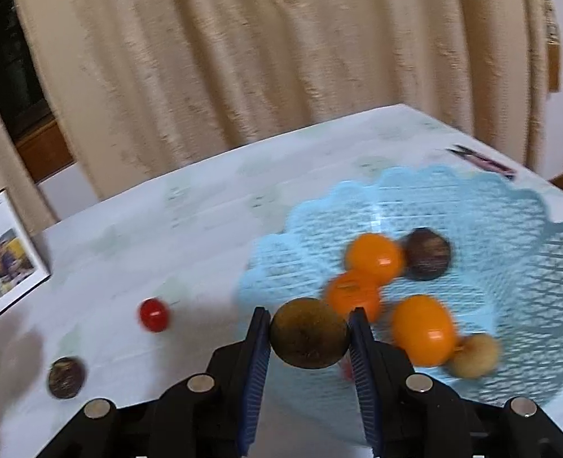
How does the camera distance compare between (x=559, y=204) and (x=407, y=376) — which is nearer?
(x=407, y=376)

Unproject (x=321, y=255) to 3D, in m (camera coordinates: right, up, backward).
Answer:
(0.030, -0.020, -0.258)

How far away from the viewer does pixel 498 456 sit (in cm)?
5.3

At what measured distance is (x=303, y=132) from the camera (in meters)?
0.497

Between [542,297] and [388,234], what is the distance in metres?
0.130

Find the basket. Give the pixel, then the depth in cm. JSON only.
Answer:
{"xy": [536, 291], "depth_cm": 17.1}

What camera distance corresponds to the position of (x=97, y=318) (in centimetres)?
30.9

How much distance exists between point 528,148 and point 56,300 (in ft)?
3.676

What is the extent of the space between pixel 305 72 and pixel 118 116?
39.4 centimetres

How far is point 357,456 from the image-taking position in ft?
0.503

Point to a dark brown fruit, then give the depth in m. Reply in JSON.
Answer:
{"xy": [66, 377], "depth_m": 0.231}

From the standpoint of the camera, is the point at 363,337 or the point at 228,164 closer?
the point at 363,337

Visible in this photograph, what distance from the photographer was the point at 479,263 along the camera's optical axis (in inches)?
8.75

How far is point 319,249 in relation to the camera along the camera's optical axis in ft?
0.849

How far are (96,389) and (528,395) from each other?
29.8cm

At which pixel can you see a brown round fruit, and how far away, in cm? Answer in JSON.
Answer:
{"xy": [309, 334], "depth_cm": 10.9}

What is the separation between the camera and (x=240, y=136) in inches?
26.15

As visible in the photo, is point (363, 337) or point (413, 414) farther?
point (363, 337)

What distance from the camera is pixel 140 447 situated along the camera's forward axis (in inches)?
2.53

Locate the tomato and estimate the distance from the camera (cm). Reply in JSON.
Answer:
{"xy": [154, 314], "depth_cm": 26.5}

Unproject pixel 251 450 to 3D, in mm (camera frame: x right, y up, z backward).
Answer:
(-19, -128, -172)
